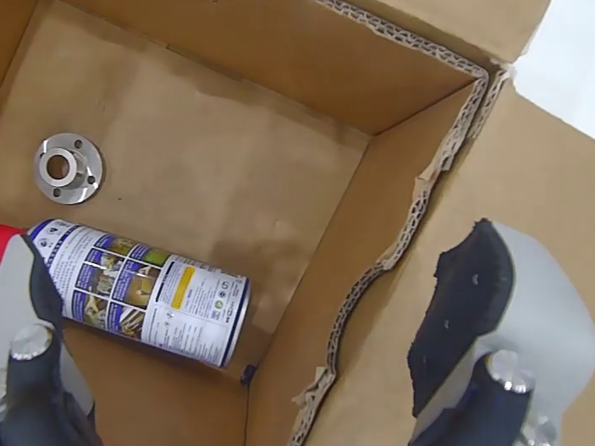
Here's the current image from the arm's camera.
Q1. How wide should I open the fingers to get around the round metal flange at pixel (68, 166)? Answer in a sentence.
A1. My estimate is 4.9 cm.

